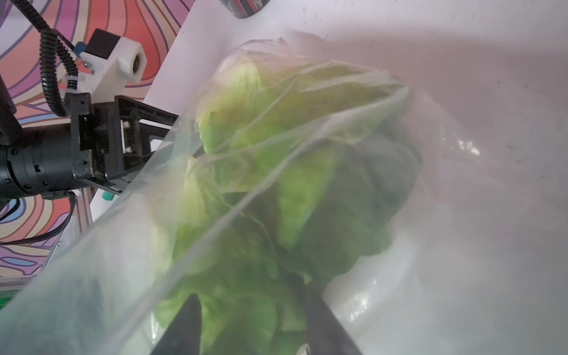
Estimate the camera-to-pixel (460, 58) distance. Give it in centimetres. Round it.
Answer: 17 cm
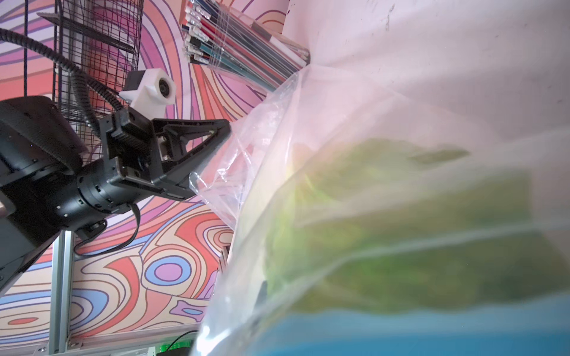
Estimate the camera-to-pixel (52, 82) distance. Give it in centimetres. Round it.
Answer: 37 cm
